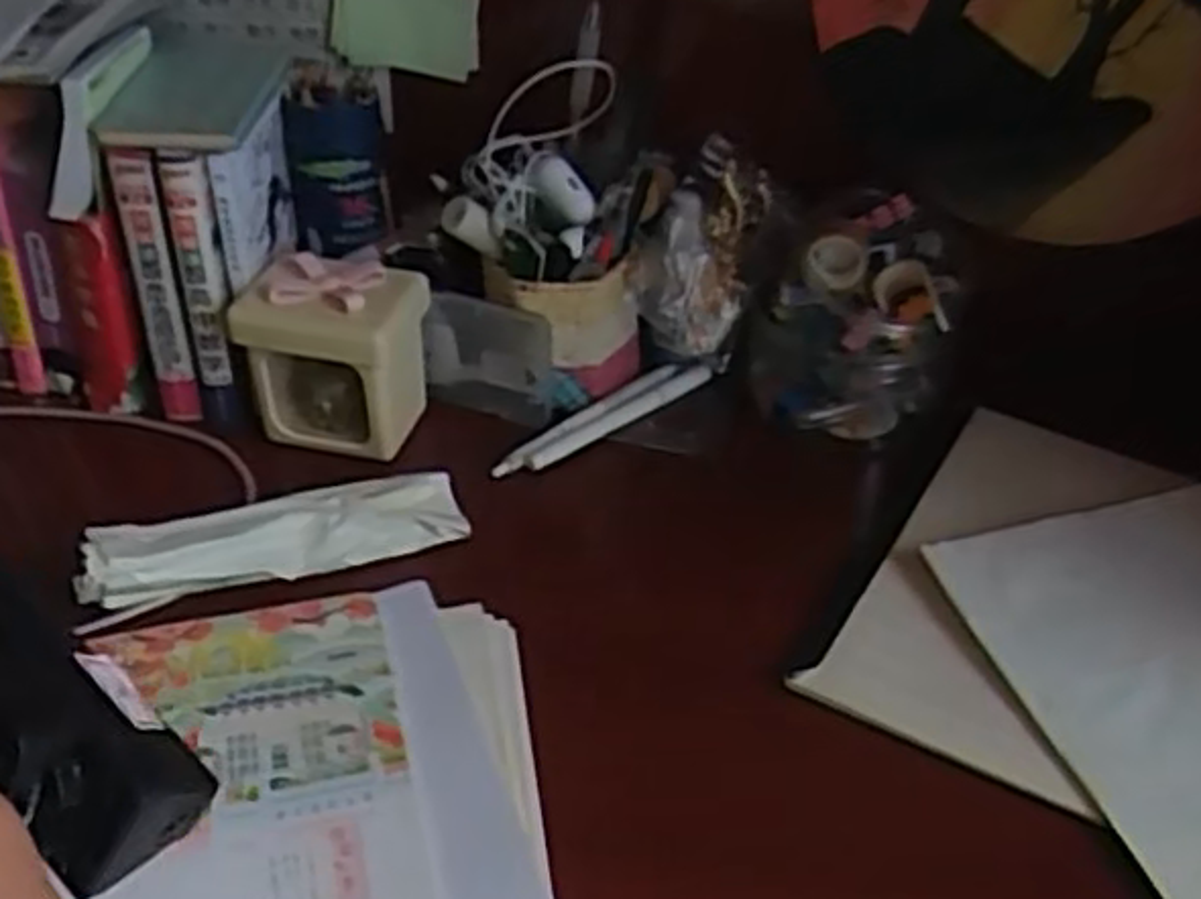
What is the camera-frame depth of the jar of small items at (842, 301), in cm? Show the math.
Edge pixels: (865, 191), (863, 442)
Physical size across the line of sight: about 14.2 cm
Size in the image = sqrt((865 - 863)^2 + (442 - 191)^2) = 251 px
Focal length: about 1210 px
Depth = focal length * physical size / size in the image = 1210 * 14.2 / 251 = 68.5 cm
